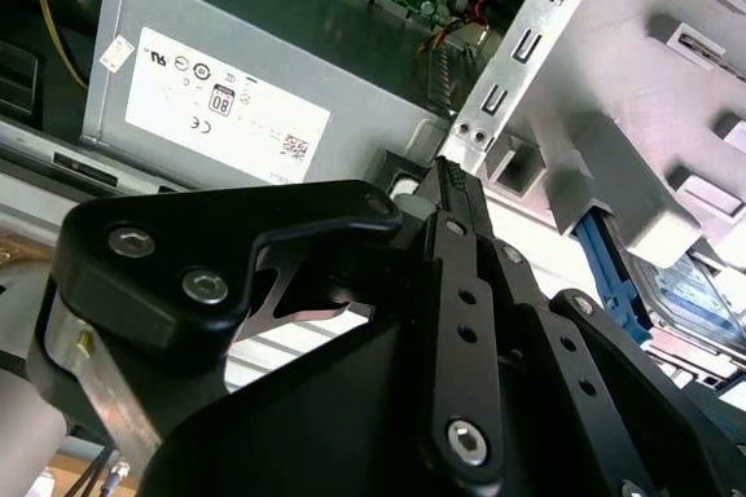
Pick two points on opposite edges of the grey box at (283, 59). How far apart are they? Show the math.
Physical span ≈ 15.1 cm
Opposite edges: (92, 72), (416, 51)
Span in pixels = √((416 − 92)² + (72 − 51)²) = 325 px
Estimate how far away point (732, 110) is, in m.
0.351
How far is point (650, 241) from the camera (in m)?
0.249
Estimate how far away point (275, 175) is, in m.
0.225
